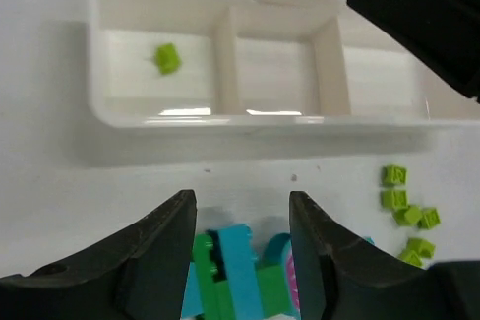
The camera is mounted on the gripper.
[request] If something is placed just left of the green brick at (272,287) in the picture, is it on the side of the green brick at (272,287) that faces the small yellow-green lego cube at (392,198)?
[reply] No
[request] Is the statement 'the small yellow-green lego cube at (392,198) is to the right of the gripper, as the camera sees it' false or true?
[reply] True
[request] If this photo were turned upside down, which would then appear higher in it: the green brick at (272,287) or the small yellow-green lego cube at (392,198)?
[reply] The green brick
